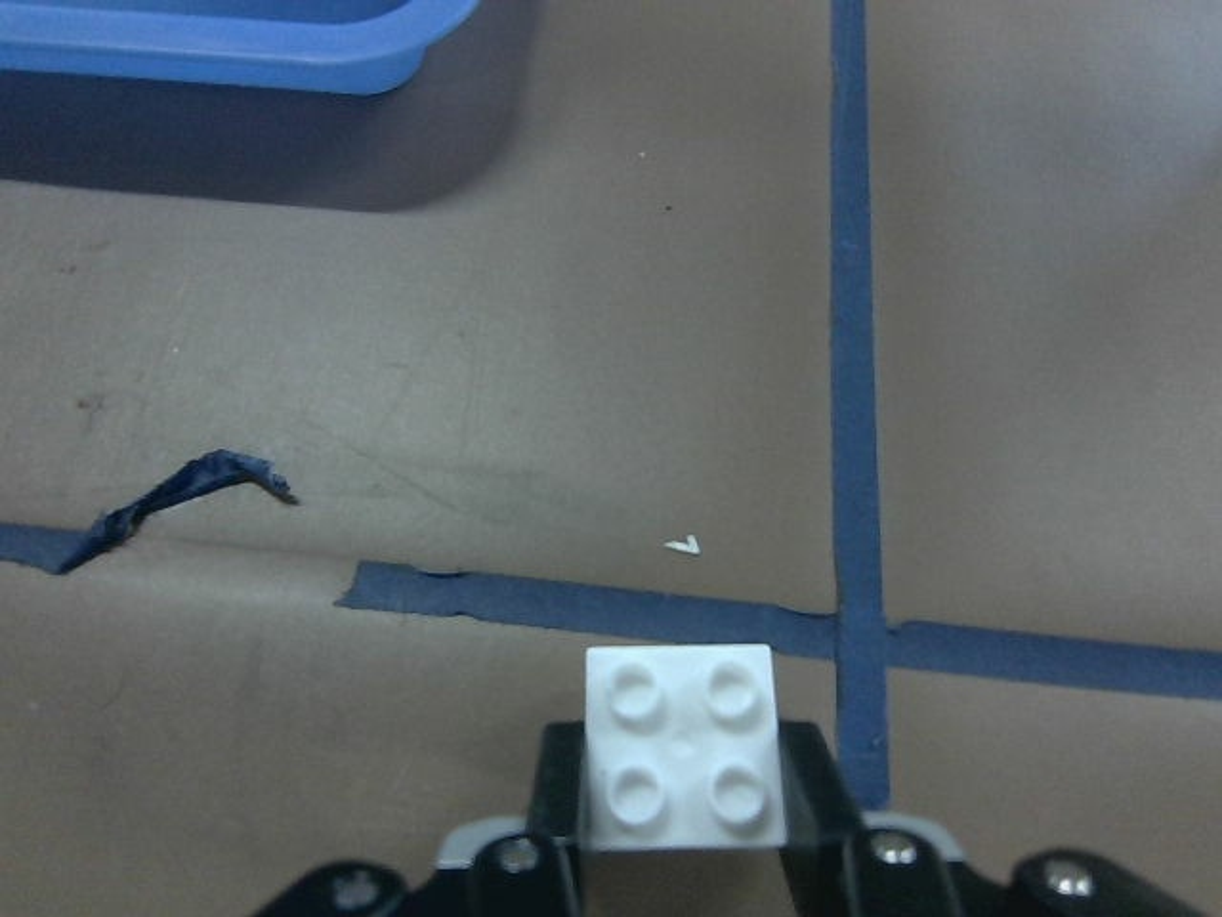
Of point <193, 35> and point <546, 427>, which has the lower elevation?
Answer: point <546, 427>
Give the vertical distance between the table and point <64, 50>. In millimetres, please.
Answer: about 32 millimeters
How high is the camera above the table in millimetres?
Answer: about 179 millimeters
